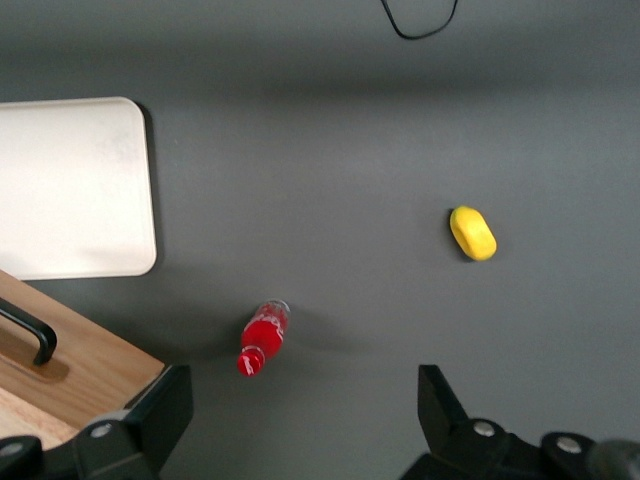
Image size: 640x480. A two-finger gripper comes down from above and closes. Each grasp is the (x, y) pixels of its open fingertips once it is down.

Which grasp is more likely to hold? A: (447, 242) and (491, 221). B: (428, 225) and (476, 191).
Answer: A

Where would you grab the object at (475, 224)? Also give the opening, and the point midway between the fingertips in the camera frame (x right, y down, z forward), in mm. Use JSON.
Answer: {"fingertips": [[448, 248], [491, 221]], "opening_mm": 75, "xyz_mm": [218, -9, 577]}

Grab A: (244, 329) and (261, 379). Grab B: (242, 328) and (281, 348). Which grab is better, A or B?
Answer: A

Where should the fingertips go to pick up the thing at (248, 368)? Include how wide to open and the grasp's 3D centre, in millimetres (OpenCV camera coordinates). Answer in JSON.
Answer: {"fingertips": [[234, 345], [274, 363]], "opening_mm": 51, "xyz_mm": [-83, 134, 454]}

